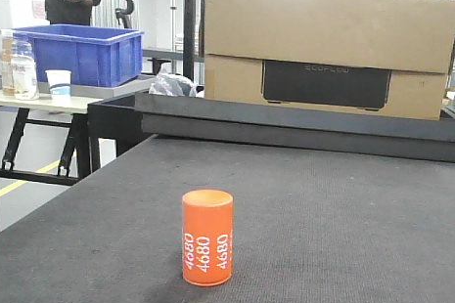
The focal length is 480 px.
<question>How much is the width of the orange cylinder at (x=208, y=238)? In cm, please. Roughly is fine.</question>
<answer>4 centimeters</answer>
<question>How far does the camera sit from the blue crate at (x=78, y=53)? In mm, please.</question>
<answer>1457 millimeters</answer>
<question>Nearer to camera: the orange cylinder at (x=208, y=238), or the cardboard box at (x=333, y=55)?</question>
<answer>the orange cylinder</answer>
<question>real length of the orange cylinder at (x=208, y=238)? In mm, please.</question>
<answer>90 millimeters</answer>
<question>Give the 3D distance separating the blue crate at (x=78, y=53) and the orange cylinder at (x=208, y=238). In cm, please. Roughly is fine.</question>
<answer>126 centimeters</answer>
